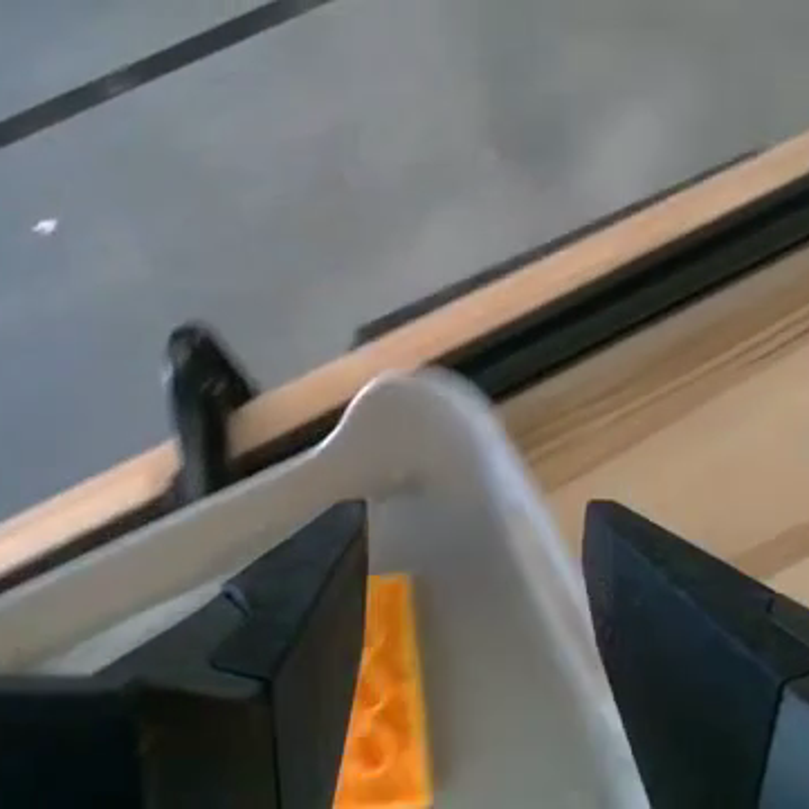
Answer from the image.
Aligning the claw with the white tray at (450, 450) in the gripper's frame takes 2 millimeters left and 33 millimeters down.
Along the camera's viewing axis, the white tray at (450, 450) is 225 millimeters out.
